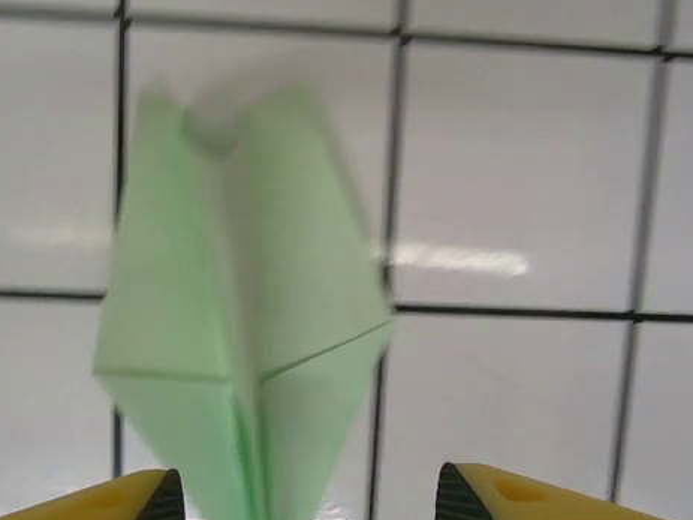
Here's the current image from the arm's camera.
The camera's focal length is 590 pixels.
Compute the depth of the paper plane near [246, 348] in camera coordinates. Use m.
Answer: 0.221 metres
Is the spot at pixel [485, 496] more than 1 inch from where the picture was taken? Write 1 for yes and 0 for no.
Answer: 1
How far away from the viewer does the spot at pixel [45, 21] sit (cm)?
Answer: 20.1 centimetres
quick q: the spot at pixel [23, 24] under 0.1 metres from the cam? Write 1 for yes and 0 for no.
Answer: 0
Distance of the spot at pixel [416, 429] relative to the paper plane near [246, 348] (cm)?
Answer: 7.4 centimetres
